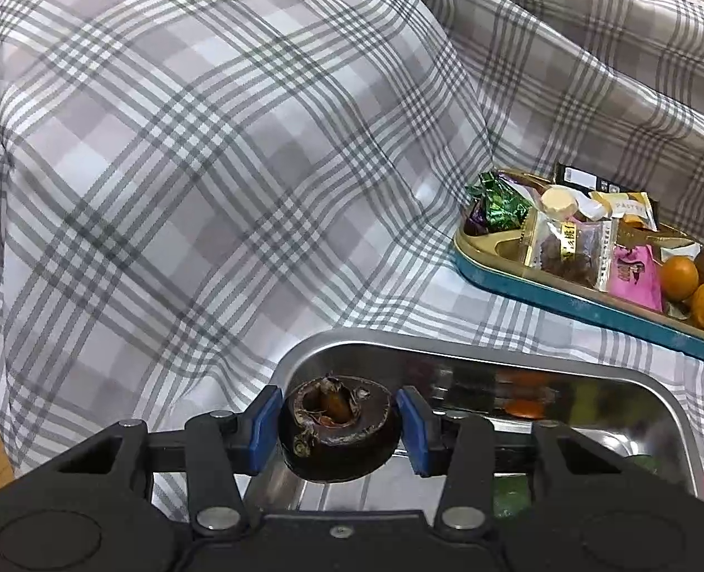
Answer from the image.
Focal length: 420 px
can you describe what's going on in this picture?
a black gripper is holding a dark, round, shiny object above a shiny metal tray. off to the right there's another tray with wrapped snacks and some small orange fruit. everything is set against a grey and white checked cloth.
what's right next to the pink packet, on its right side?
small round orange fruit
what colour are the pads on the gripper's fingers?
blue
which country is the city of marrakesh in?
marrakesh is in morocco.
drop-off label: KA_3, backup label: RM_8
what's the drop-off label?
the drop-off label is KA_3.
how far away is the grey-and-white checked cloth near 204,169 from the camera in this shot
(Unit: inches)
8.9 inches.
